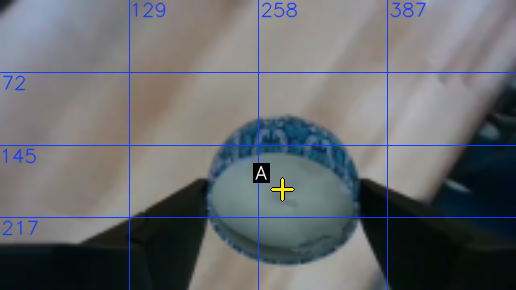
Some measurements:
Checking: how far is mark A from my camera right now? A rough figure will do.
97 mm
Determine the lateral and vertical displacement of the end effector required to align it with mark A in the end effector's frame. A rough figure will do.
Left 2 mm and up 8 mm
